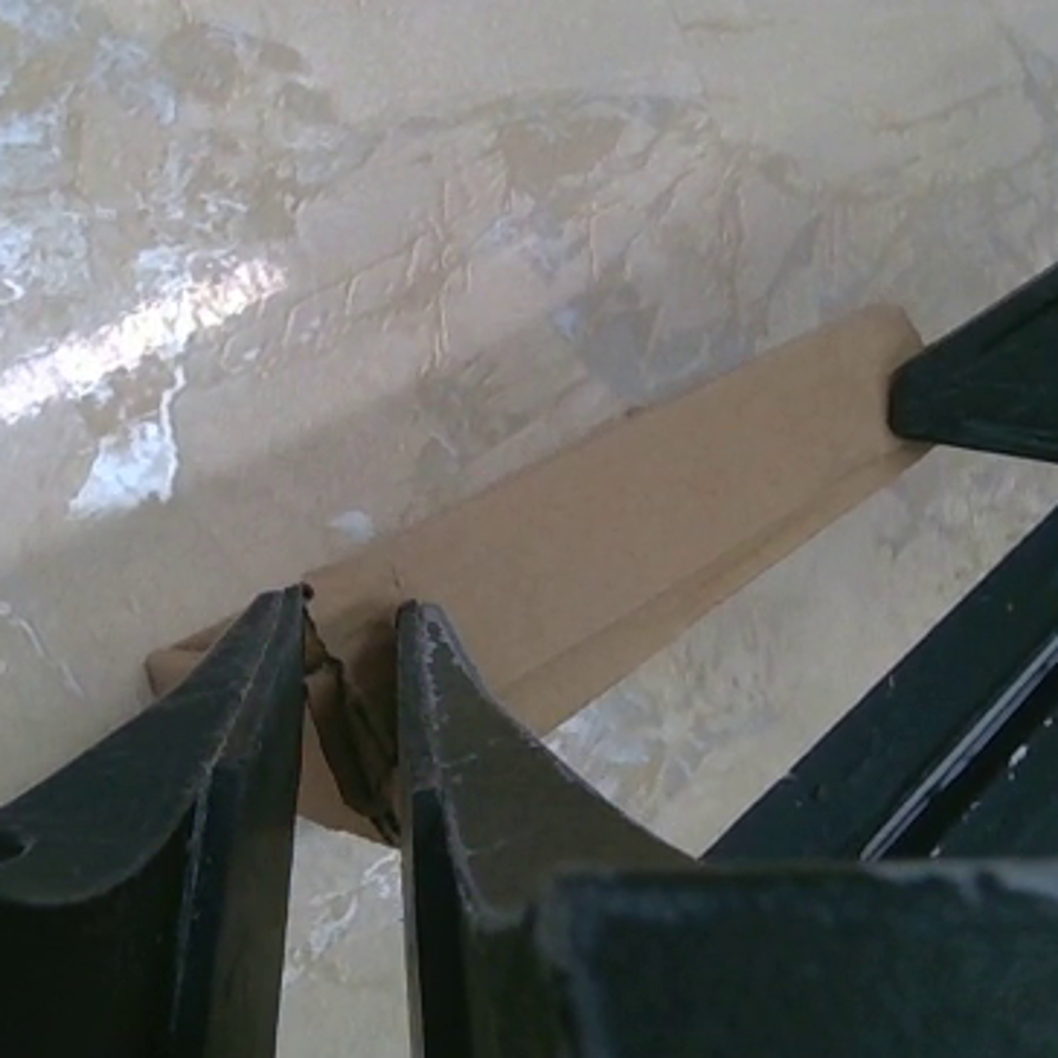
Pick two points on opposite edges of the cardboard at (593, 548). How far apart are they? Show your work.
Real size ≈ 3.3 cm
Edges: (537, 466), (660, 646)
Size in the image = √((660 − 537)² + (646 − 466)²) = 218 px
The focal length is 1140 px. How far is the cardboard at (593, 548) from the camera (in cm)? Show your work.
Distance = focal length × real size / size in the image = 1140 × 3.3 / 218 = 17.3 cm
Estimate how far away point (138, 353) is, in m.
0.226
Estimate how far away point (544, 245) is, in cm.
27.6
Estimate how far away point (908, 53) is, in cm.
35.4
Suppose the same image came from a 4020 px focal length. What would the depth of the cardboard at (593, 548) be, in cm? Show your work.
Distance = focal length × real size / size in the image = 4020 × 3.3 / 218 = 60.9 cm
